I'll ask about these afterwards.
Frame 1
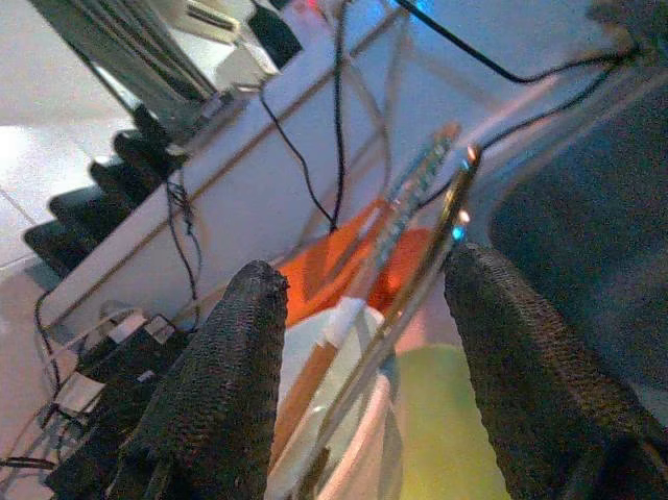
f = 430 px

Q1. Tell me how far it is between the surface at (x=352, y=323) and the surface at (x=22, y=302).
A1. approx 71.7 cm

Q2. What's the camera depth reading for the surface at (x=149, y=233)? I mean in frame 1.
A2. Its depth is about 59.2 cm.

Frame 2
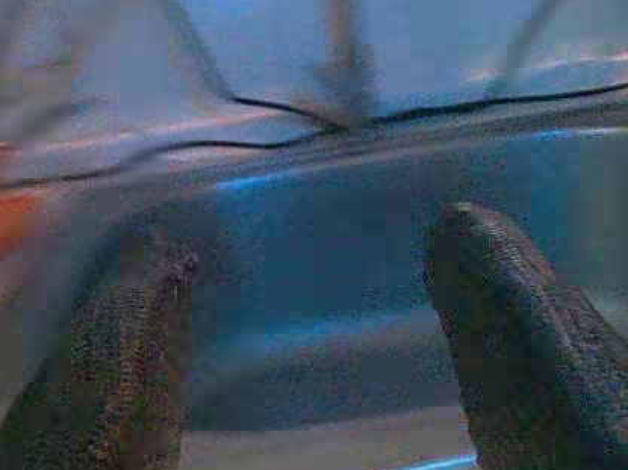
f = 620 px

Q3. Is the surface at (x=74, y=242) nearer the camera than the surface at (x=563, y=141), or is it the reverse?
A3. It's the surface at (x=74, y=242).

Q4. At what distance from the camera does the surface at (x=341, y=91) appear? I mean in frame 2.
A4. About 57.2 cm.

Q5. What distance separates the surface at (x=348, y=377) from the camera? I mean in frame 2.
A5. About 51.8 cm.

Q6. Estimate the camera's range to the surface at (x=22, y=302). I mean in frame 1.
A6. Estimated at 67.7 cm.

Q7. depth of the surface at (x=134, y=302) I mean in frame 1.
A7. Close to 65.9 cm.

